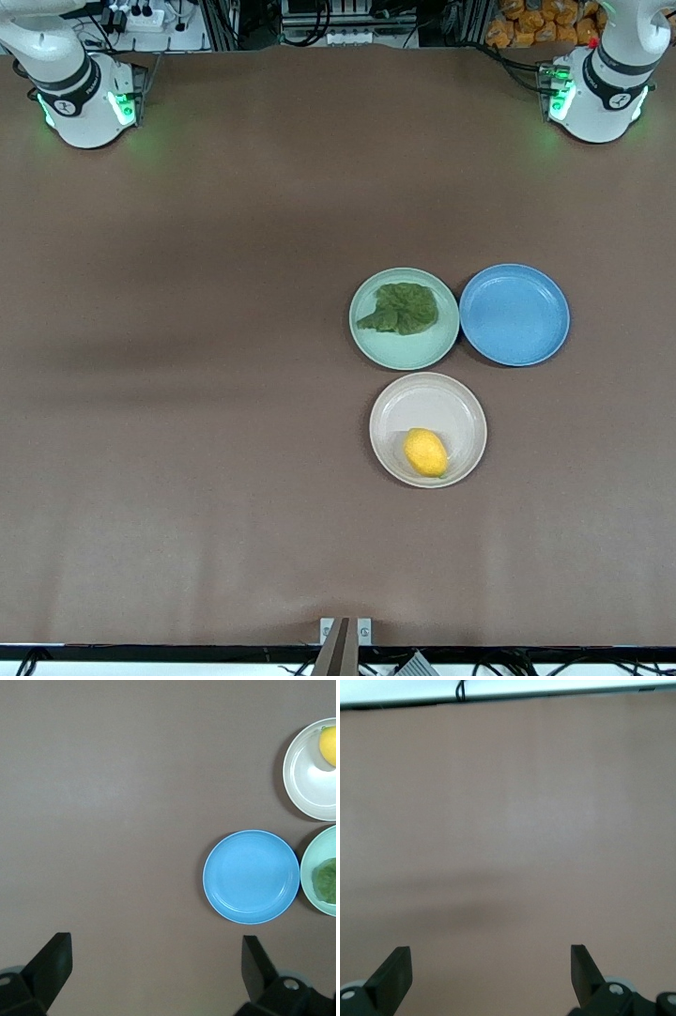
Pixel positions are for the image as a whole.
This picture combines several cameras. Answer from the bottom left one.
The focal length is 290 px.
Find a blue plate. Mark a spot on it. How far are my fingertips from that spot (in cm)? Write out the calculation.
Where the fingertips would meet: at (157, 949), depth ≈ 16.4 cm
Blue plate: at (251, 876), depth ≈ 60.7 cm
Forward = object depth − fingertip depth = 60.7 − 16.4 = 44.3 cm
Right of the fingertips ≈ 16.9 cm
Down from the fingertips ≈ 1.5 cm
Straight-line distance = √(forward² + right² + down²) = √(44.3² + 16.9² + 1.5²) = 47.4 cm
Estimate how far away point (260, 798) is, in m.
0.59
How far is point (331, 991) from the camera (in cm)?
63.2
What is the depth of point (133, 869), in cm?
61.8
